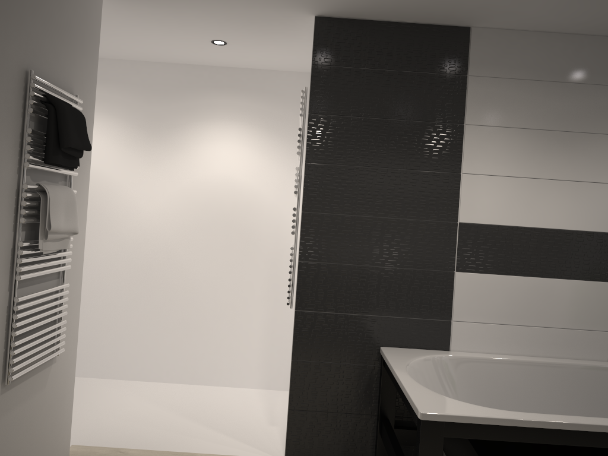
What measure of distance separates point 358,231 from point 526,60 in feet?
4.48

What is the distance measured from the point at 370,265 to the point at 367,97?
0.96 metres

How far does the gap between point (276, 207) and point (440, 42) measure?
1.80 meters

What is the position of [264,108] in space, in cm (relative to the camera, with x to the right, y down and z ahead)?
(-31, -81, 419)

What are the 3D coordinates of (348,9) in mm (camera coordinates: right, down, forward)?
(246, -1104, 2891)

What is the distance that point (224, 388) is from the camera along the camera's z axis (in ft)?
13.5

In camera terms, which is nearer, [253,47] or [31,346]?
[31,346]

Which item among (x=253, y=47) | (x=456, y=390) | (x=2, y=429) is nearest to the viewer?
(x=2, y=429)

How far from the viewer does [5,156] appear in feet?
6.73

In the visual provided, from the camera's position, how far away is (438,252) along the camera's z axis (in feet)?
9.80

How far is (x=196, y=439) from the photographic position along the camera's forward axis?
10.4 ft

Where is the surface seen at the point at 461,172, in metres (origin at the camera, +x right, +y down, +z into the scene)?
(0.89, -0.22, 2.99)

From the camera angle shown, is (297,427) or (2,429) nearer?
(2,429)

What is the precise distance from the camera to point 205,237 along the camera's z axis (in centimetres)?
417

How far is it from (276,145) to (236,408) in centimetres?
199

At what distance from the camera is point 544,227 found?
2993 millimetres

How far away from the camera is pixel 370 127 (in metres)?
2.99

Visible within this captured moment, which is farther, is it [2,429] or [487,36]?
[487,36]

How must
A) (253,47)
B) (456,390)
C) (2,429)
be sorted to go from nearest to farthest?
(2,429) < (456,390) < (253,47)

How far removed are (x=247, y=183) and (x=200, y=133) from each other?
54 centimetres

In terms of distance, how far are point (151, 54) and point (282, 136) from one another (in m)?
1.17

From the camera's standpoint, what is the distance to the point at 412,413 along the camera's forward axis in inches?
84.8

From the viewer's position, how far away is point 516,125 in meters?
3.00
